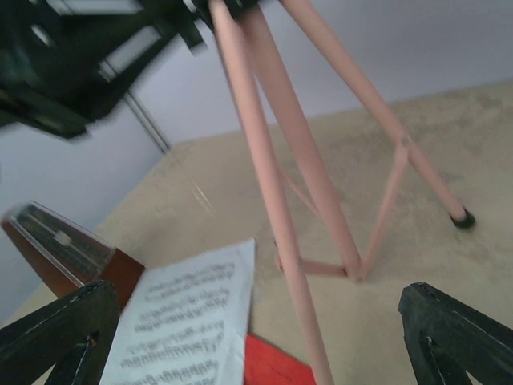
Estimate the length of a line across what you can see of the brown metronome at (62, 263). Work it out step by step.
Actual size ≈ 9.5 cm
Edges: (49, 287), (83, 229)
Size in pixels = √((83 − 49)² + (287 − 229)²) = 67 px
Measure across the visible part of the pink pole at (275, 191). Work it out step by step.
Actual size ≈ 1.2 cm
Edges: (263, 195), (283, 189)
Size in pixels = √((283 − 263)² + (195 − 189)²) = 21 px
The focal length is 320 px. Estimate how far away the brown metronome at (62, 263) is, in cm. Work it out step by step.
Depth = focal length × actual size ÷ size in pixels = 320 × 9.5 ÷ 67 = 45.4 cm
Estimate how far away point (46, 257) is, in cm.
42.5
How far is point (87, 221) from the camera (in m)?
0.788
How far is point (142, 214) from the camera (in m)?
0.693
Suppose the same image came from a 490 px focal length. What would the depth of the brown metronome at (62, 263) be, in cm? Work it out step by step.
Depth = focal length × actual size ÷ size in pixels = 490 × 9.5 ÷ 67 = 69.5 cm
